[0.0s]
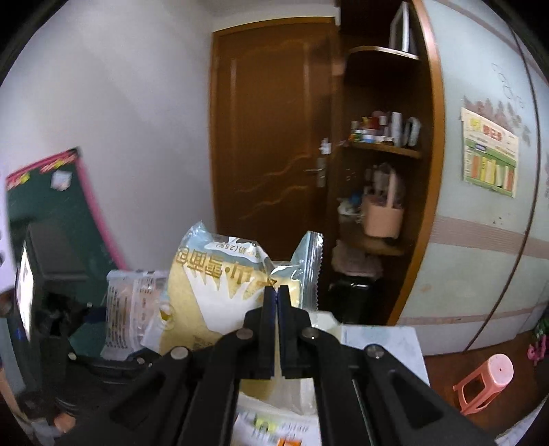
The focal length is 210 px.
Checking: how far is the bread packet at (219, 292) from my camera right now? Along the camera's viewing axis, the bread packet at (219, 292) is 5.1 inches out.
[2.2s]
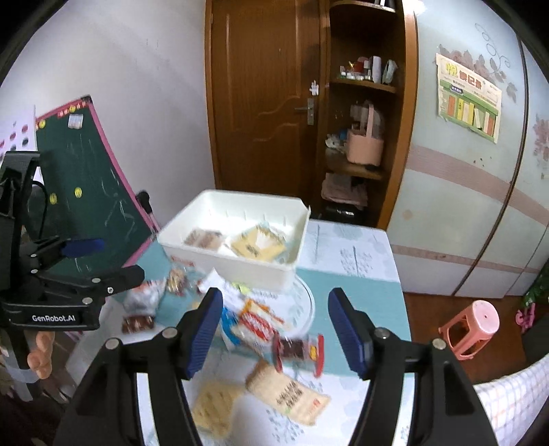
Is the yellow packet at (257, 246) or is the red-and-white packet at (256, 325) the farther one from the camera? Comparing the red-and-white packet at (256, 325) and the yellow packet at (257, 246), the more distant object is the yellow packet.
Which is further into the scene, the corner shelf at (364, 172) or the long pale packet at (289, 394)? Checking the corner shelf at (364, 172) against the long pale packet at (289, 394), the farther from the camera turns out to be the corner shelf.
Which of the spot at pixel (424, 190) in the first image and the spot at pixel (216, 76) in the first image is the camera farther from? Ranking the spot at pixel (424, 190) in the first image and the spot at pixel (216, 76) in the first image by depth, the farther comes out as the spot at pixel (216, 76) in the first image.
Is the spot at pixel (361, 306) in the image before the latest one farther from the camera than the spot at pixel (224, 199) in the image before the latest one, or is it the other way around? From the camera's viewpoint, the farther of the spot at pixel (361, 306) in the image before the latest one and the spot at pixel (224, 199) in the image before the latest one is the spot at pixel (224, 199) in the image before the latest one.
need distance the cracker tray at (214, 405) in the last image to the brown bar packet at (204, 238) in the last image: Taking depth into account, the cracker tray at (214, 405) in the last image and the brown bar packet at (204, 238) in the last image are 14.3 inches apart.
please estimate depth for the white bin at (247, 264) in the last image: From the look of it, the white bin at (247, 264) in the last image is 14.7 inches from the camera.
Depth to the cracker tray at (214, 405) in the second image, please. Looking through the camera, the cracker tray at (214, 405) in the second image is about 8.3 inches away.
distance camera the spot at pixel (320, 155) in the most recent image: The photo places the spot at pixel (320, 155) in the most recent image at a depth of 54.9 inches.
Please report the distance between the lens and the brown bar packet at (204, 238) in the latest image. The estimated depth of the brown bar packet at (204, 238) in the latest image from the camera is 19.0 inches.
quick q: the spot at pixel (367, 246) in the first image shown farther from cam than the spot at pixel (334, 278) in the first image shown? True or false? False.
